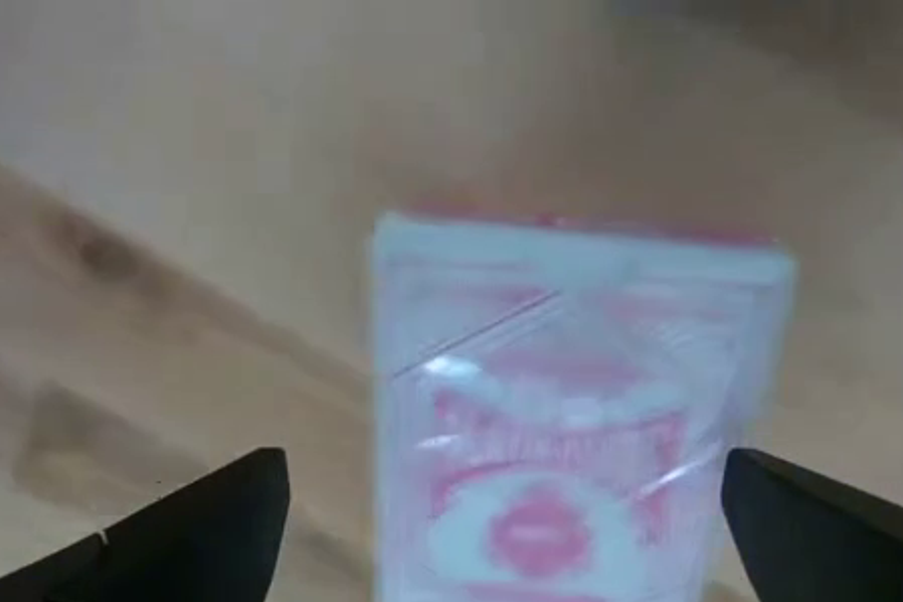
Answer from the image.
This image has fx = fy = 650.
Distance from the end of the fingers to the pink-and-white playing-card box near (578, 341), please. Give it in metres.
0.026 m

